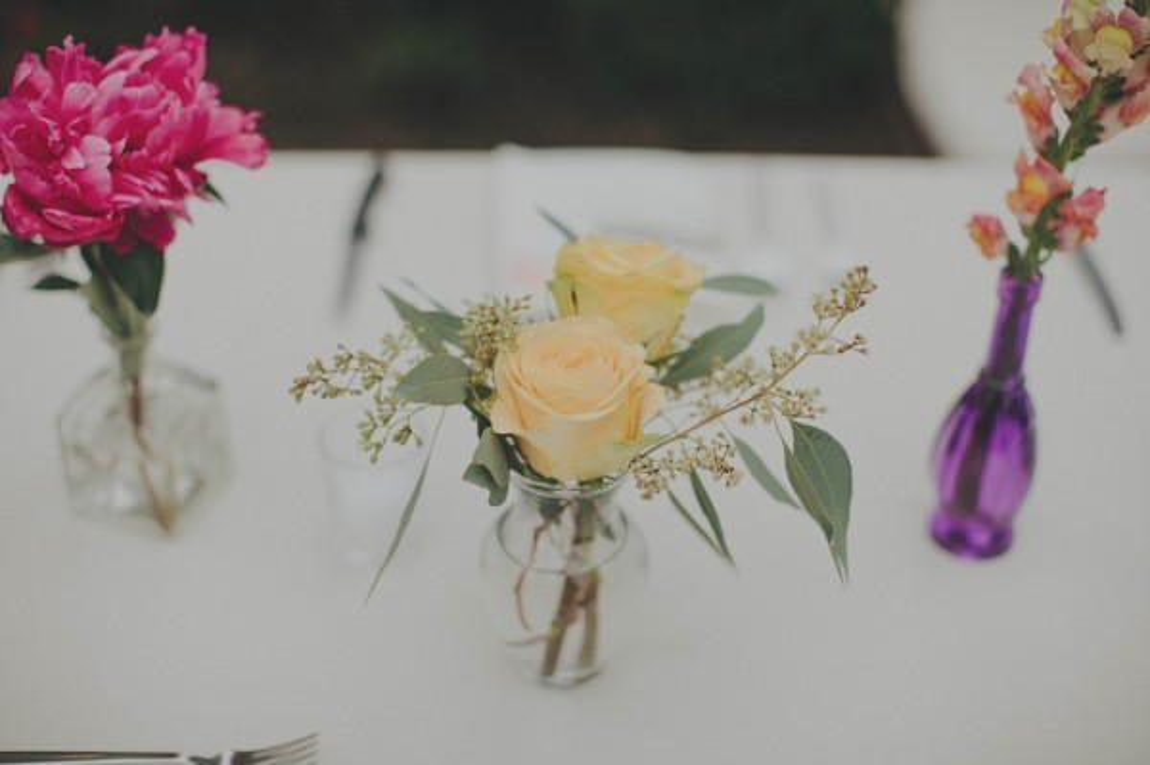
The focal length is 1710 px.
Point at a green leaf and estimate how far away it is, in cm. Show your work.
Pixel: (407, 512)
Endpoints: (365, 604), (441, 415)
Span in the image = √((441 - 365)² + (604 - 415)²) = 204 px
Actual span ≈ 8.9 cm
Distance from the camera = focal length × actual span / span in the image = 1710 × 8.9 / 204 = 74.6 cm
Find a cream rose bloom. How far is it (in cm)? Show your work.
Pixel: (574, 397)
Endpoints: (508, 349), (641, 447)
Span in the image = √((641 - 508)² + (447 - 349)²) = 165 px
Actual span ≈ 6.9 cm
Distance from the camera = focal length × actual span / span in the image = 1710 × 6.9 / 165 = 71.5 cm
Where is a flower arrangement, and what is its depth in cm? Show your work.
Pixel: (608, 386)
Endpoints: (309, 363), (821, 409)
Span in the image = √((821 - 309)² + (409 - 363)²) = 514 px
Actual span ≈ 22.3 cm
Distance from the camera = focal length × actual span / span in the image = 1710 × 22.3 / 514 = 74.2 cm
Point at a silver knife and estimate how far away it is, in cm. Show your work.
Pixel: (359, 240)
Endpoints: (338, 319), (380, 156)
Span in the image = √((380 - 338)² + (319 - 156)²) = 168 px
Actual span ≈ 11.4 cm
Distance from the camera = focal length × actual span / span in the image = 1710 × 11.4 / 168 = 116.0 cm
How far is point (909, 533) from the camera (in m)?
0.94
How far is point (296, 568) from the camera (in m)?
0.92
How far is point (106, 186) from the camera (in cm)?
77.6
